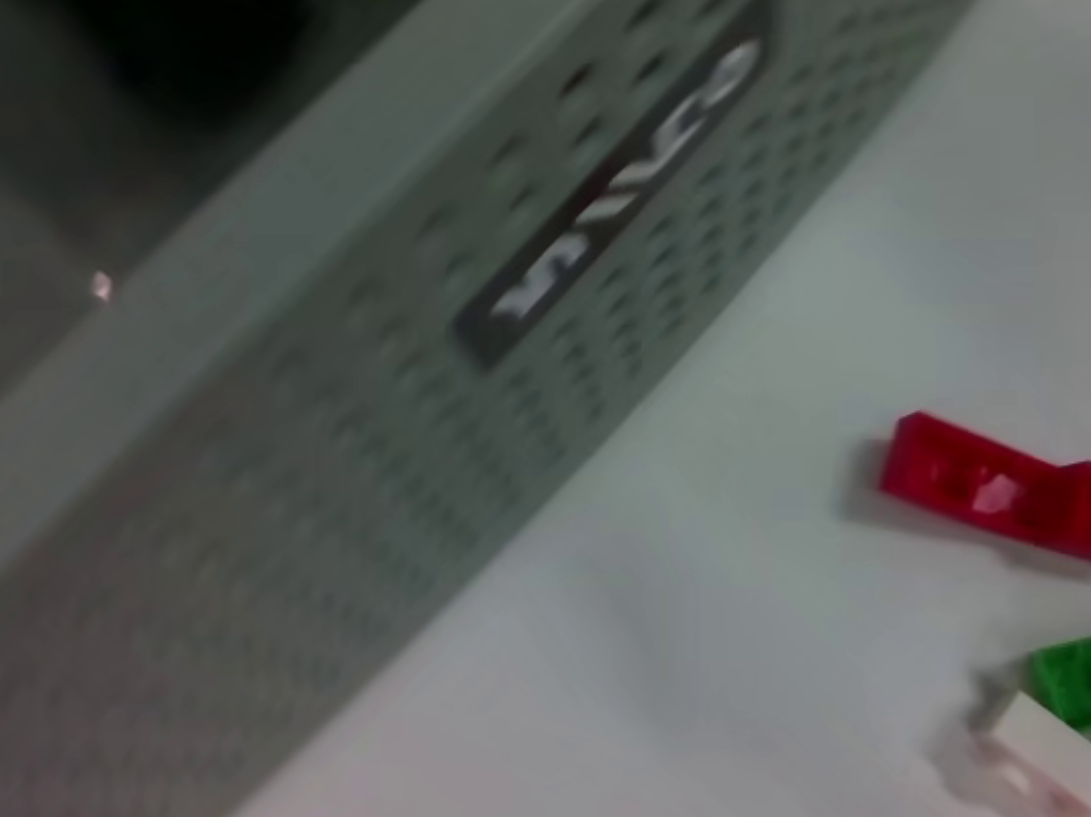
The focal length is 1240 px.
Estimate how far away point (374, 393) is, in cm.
14.2
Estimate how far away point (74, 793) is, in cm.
16.0
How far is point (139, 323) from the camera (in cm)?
10.8
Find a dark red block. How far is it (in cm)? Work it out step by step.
Position in the image: (1079, 509)
Edges: (1006, 534), (1029, 456)
Size in pixels = √((1029 − 1006)² + (534 − 456)²) = 81 px
True size ≈ 1.6 cm
Depth = focal length × true size / size in pixels = 1240 × 1.6 / 81 = 24.5 cm
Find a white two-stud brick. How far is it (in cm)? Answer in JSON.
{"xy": [1047, 760], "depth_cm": 22.2}
